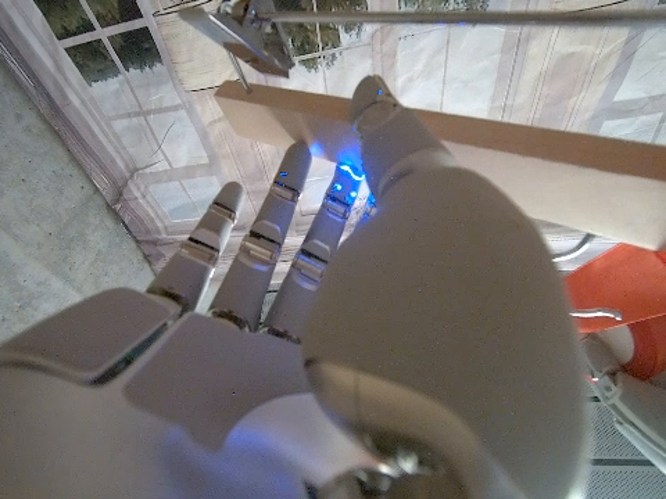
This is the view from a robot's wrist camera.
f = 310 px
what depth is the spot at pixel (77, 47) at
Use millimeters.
Estimated at 498 mm.

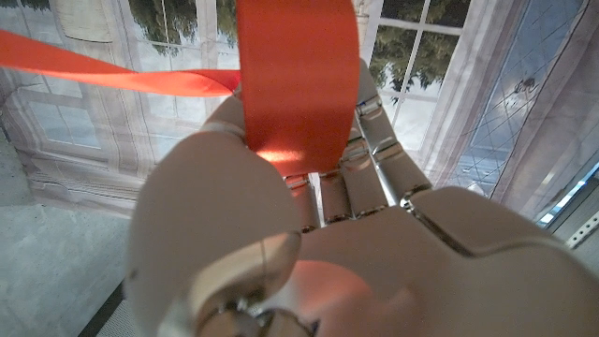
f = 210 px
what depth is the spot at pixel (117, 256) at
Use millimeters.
Estimated at 1200 mm.

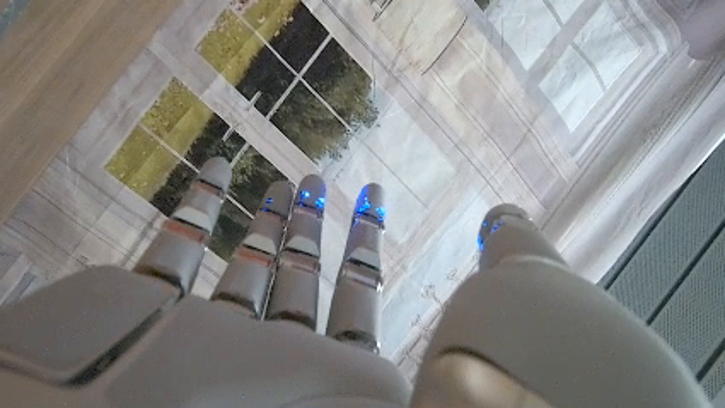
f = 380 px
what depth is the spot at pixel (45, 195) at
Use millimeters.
Estimated at 475 mm.

